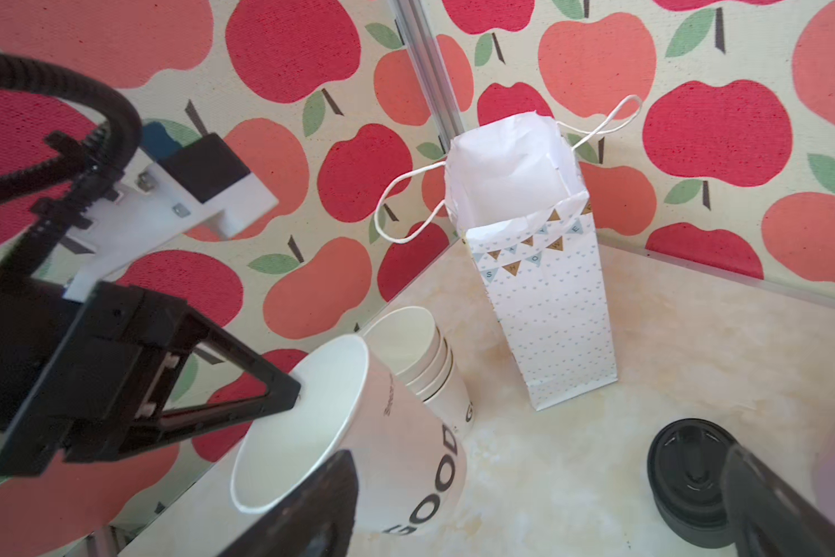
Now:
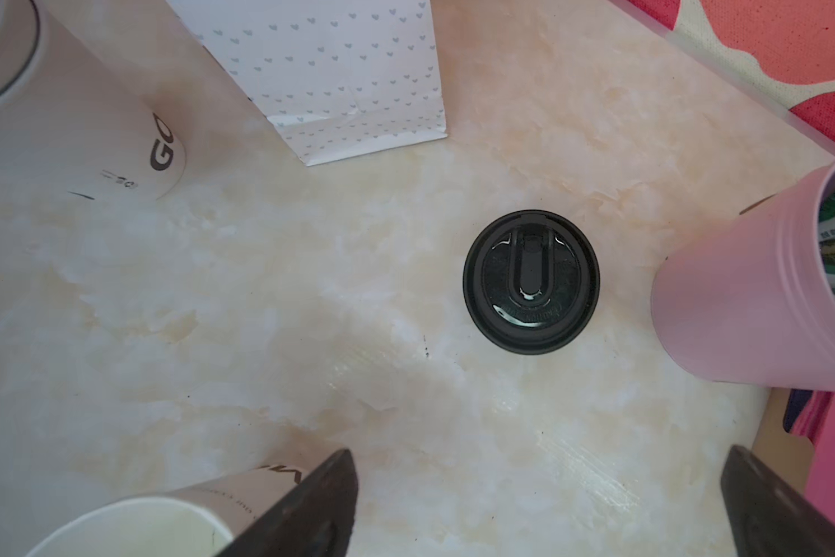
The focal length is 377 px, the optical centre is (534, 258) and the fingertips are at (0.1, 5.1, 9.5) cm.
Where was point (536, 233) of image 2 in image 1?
[692, 434]
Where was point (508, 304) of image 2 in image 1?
[683, 487]
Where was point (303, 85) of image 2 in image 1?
[547, 362]
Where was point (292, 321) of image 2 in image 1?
[535, 520]
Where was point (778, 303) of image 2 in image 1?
out of view
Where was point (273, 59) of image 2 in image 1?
[537, 352]
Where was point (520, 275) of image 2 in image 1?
[687, 465]
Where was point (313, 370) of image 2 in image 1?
out of view
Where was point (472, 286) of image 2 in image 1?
[655, 478]
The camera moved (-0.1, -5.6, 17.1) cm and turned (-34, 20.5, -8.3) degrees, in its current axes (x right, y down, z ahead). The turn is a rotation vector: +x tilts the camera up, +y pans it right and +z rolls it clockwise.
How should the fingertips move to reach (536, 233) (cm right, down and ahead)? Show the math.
Same point in image 1: (692, 434)
Lens distortion: small, but non-square pixels can throw off triangulation
Depth by eye ≈ 24.9 cm
Right of the camera ≈ 0.1 cm
Down from the camera ≈ -1.5 cm
Offset = (right, down, depth) - fingertips = (0.1, -1.5, 24.9) - (0.1, 5.1, 9.5) = (0.0, -6.6, 15.4) cm
Between the fingers? no
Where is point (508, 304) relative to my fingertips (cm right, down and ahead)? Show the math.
Same point in image 1: (683, 487)
Lens distortion: small, but non-square pixels can throw off triangulation
Depth by eye ≈ 23.6 cm
Right of the camera ≈ -1.6 cm
Down from the camera ≈ 2.7 cm
Offset = (right, down, depth) - fingertips = (-1.6, 2.7, 23.6) - (0.1, 5.1, 9.5) = (-1.7, -2.4, 14.1) cm
Between the fingers? no
